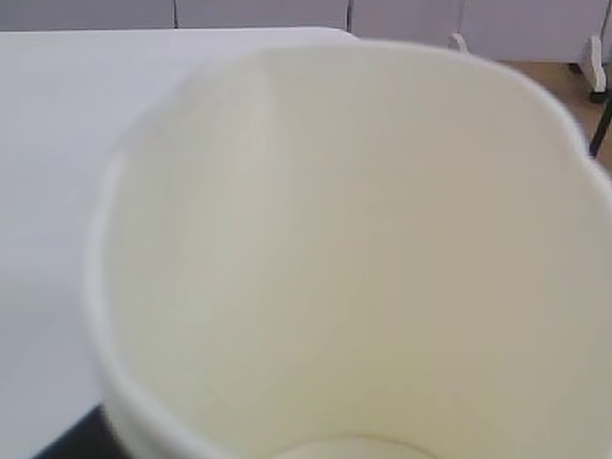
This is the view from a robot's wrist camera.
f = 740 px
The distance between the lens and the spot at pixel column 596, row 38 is 2.08 m.
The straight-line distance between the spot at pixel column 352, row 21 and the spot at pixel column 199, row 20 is 0.39 m.
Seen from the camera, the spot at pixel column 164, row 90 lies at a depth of 0.43 m.
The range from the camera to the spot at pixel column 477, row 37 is 1.98 m.
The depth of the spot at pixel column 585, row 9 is 2.03 m.
